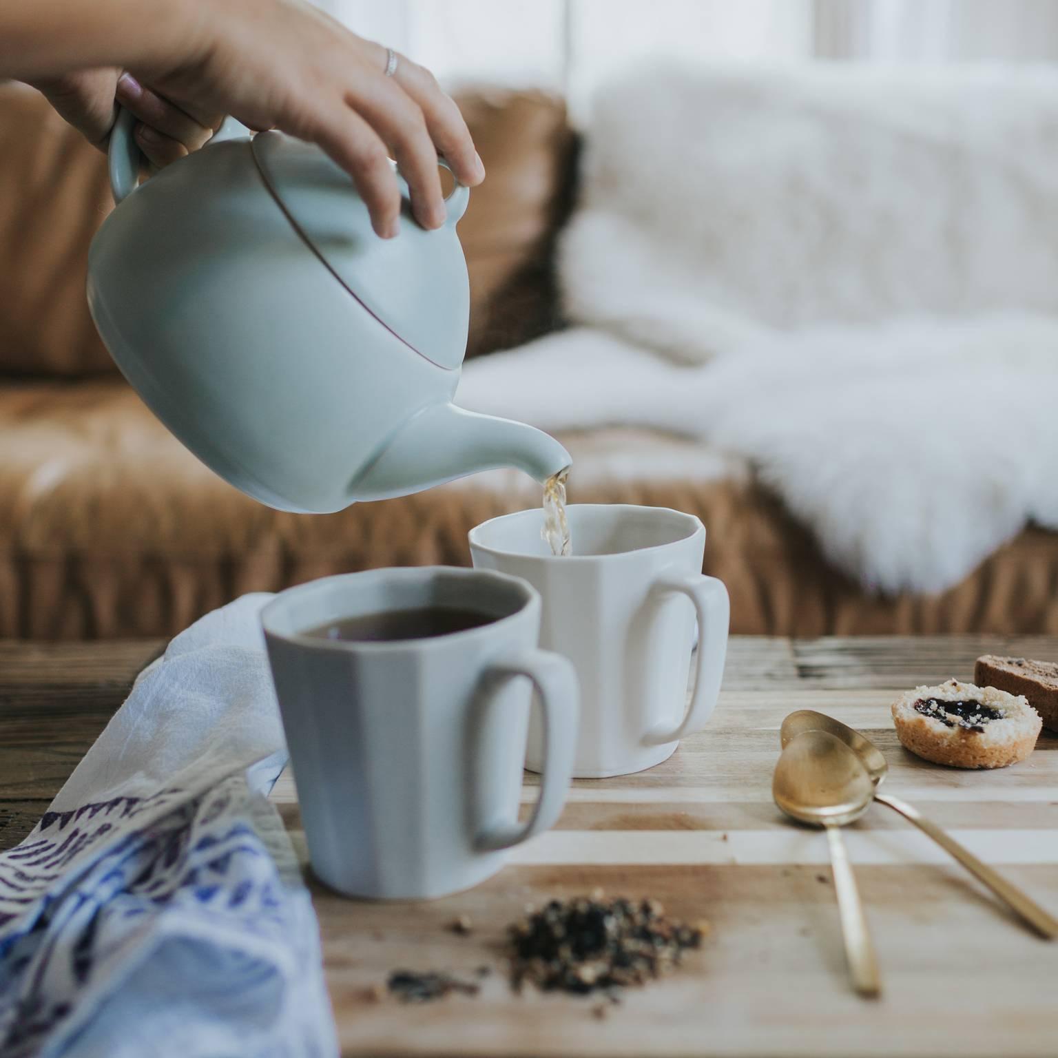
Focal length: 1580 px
Which of these two is further from the camera: the loose tea leaf pile seen at 598,945, the brass spoon seen at 833,806?
The brass spoon.
What's the depth of the teapot lid in this frame, in cm? A rough figure will do.
57cm.
Find the depth of the white mug seen at 417,729. Answer in cm. A rough figure will do.
53cm.
If I'm looking through this camera, how far away is the pale blue teapot seen at 295,328, in cm? A rough figure will do.
57cm.
Please report the distance between the lens and the point at 485,644. Answer in cm. A rough figure will do.
53cm.
At what distance from the camera does the point at 439,749 appear, in cm? A rough figure will do.
53cm.
